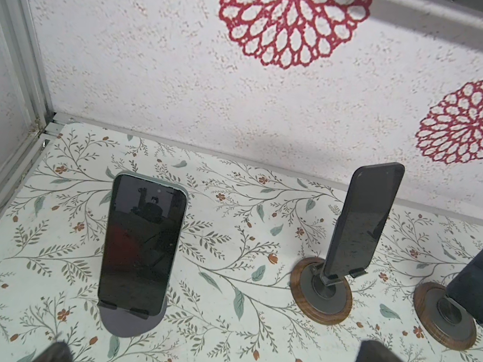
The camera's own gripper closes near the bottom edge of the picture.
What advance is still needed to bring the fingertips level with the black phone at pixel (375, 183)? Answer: 0.235 m
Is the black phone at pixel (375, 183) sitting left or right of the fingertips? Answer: right
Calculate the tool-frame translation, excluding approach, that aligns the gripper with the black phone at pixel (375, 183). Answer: 0.176 m to the right and 0.059 m down
